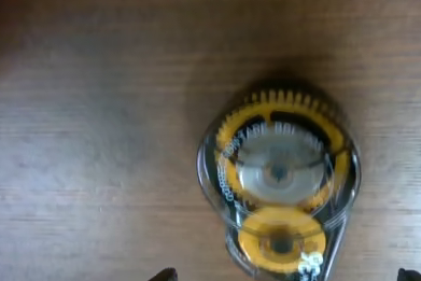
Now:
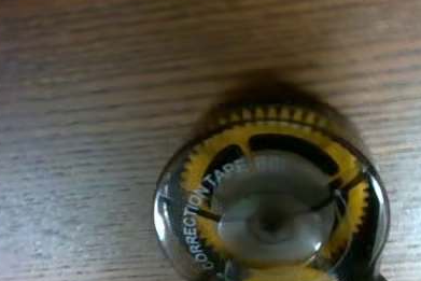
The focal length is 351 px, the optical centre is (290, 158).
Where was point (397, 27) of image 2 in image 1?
[392, 35]
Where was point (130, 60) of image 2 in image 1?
[198, 43]
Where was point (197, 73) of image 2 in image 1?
[245, 57]
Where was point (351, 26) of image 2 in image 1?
[359, 31]
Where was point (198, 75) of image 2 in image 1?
[245, 58]
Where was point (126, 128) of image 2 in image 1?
[189, 92]
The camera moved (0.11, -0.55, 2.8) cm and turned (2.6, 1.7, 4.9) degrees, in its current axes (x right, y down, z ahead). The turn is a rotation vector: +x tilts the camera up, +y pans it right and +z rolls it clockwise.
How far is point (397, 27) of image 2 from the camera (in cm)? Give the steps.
Same point in image 1: (392, 35)
Lens distortion: small
Without the rotation = (392, 35) rotated by (-2.6, -1.7, -4.9) degrees = (369, 46)
Parallax in x = 369 - 397 = -28 px
Pixels from centre = 369 - 290 = 79 px
Depth = (focal length × move right - pixels from centre × move ahead) / parallax = (351 × 0.11 - 79 × 2.8) / (-28) = (38.61 - 221.2) / (-28) = -182.59 / (-28) = 6.5 cm
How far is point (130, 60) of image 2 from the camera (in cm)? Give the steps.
Same point in image 1: (198, 43)
Lens distortion: small
Without the rotation = (198, 43) rotated by (-2.6, -1.7, -4.9) degrees = (179, 68)
Parallax in x = 179 - 130 = 49 px
Pixels from centre = 179 - 290 = -111 px
Depth = (focal length × move right - pixels from centre × move ahead) / parallax = (351 × 0.11 - (-111) × 2.8) / 49 = (38.61 - (-310.8)) / 49 = 349.41 / 49 = 7.1 cm
